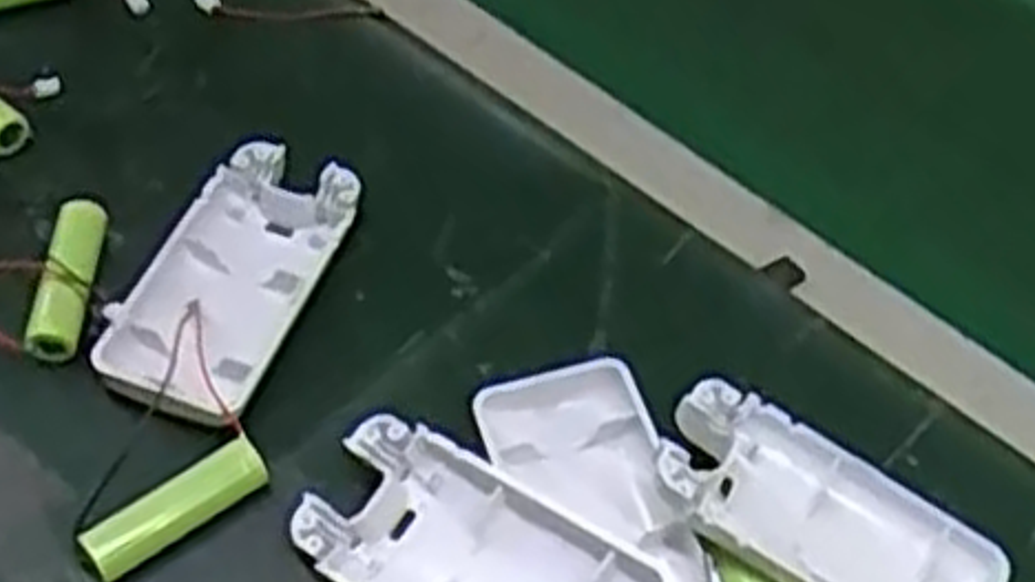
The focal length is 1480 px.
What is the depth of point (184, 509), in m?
0.377
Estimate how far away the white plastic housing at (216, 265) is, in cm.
42.6
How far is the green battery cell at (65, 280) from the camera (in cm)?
42.1
